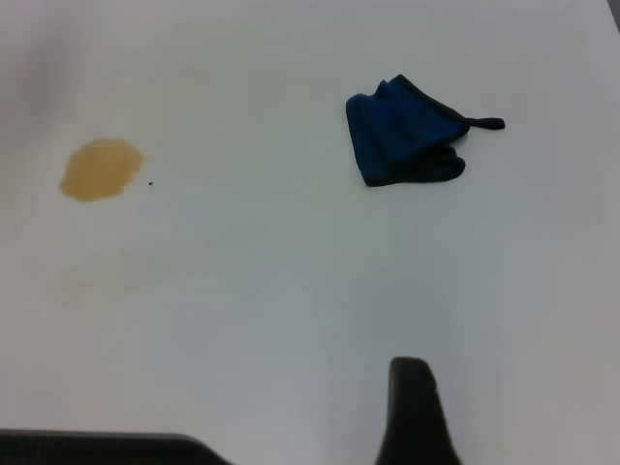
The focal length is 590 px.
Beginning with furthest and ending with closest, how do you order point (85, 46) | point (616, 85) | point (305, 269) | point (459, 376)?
point (85, 46)
point (616, 85)
point (305, 269)
point (459, 376)

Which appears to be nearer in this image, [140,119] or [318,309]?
[318,309]

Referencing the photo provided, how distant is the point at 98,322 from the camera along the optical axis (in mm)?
517

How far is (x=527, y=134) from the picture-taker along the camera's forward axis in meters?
0.613

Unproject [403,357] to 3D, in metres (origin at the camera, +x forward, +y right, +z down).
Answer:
(0.484, 0.081, 0.099)

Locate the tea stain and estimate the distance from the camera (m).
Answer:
[99, 170], 0.611 m

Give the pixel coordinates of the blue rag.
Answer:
(407, 145)

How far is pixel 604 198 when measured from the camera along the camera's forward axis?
565mm

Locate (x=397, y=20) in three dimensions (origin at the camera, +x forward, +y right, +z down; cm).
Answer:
(72.1, 11.3, -26.4)

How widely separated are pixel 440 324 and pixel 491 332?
42mm

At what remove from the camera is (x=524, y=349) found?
19.15 inches

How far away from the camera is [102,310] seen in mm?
522

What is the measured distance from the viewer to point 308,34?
71.4cm

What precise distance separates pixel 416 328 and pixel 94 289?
287 millimetres

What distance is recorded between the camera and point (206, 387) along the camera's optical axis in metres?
0.481

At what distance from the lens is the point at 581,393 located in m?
0.464

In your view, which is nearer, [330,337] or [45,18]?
[330,337]

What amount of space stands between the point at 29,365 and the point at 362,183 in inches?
13.47

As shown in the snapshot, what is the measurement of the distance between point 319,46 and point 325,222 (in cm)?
25.2
